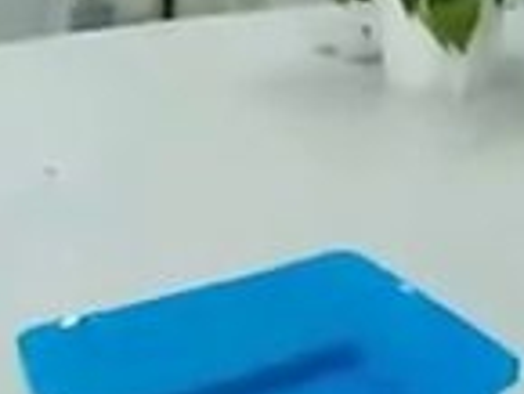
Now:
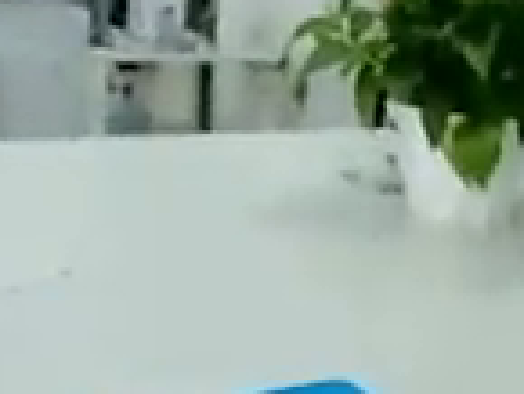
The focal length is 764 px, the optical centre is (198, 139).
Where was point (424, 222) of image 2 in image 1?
[405, 90]
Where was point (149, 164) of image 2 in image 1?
[124, 54]
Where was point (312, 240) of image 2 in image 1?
[295, 116]
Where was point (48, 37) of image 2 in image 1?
out of view
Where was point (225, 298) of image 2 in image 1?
[214, 181]
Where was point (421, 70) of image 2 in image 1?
out of view
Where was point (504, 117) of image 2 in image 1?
out of view
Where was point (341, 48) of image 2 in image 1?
out of view
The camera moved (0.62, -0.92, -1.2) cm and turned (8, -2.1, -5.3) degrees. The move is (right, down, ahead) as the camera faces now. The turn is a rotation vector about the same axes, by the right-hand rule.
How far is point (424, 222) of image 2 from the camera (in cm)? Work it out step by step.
Match in image 1: (405, 90)
Lens distortion: too large to triangulate
Estimated depth ≈ 83.1 cm
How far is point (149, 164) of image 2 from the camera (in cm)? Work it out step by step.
Match in image 1: (124, 54)
Lens distortion: small
Without the rotation = (124, 54) rotated by (-8, 2.1, 5.3) degrees = (156, 156)
Parallax in y = 156 - 164 = -8 px, too small to triangulate
Estimated depth ≈ 106.0 cm
